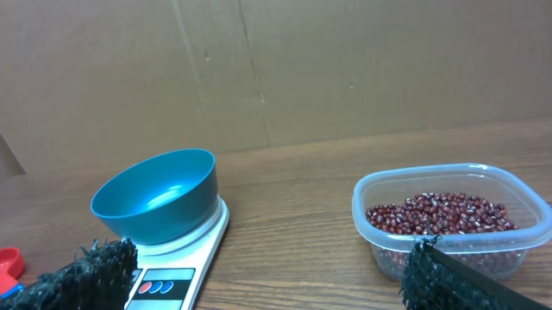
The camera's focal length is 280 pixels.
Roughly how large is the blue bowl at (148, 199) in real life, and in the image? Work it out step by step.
Real span ≈ 13.6 cm
Edges: (107, 225), (214, 172)
Span in pixels = √((214 − 107)² + (225 − 172)²) = 119 px
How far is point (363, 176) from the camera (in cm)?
46.4
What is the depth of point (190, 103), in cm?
65.4
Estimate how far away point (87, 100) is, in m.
0.708
